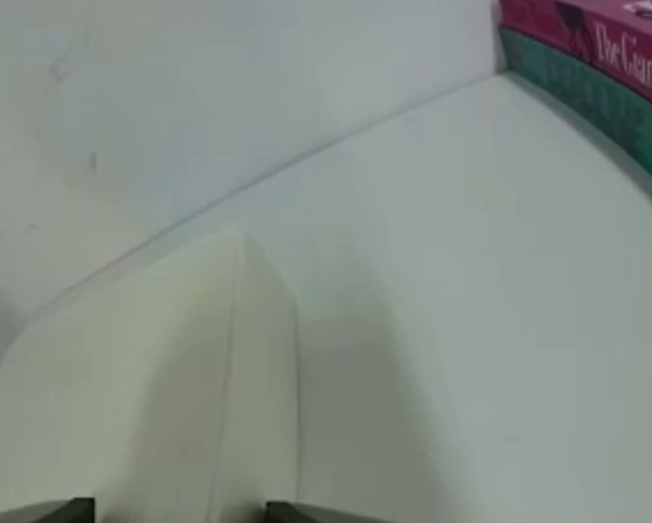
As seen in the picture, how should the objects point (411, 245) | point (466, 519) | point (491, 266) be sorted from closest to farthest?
point (466, 519)
point (491, 266)
point (411, 245)

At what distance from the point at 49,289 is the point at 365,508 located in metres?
0.471

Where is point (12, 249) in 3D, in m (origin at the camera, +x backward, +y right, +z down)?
(-0.325, -0.387, -0.032)

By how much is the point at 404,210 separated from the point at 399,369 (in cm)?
10.6

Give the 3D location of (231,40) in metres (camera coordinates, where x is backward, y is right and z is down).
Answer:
(-0.246, -0.058, -0.170)

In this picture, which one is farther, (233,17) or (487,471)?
(233,17)

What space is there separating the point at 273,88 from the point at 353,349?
0.688 feet

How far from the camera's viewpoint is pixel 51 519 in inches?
1.89

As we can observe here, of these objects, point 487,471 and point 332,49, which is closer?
point 487,471

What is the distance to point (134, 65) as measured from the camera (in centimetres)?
24.0

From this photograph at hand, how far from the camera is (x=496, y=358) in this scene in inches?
6.35

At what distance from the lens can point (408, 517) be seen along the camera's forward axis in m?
0.127

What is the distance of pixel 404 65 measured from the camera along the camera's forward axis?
27.8 cm

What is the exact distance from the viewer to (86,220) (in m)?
0.322

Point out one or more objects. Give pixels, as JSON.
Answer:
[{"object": "folder", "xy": [148, 381]}]

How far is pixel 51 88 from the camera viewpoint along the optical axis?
0.230 metres

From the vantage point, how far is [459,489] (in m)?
0.130

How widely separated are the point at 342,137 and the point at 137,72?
0.177 meters
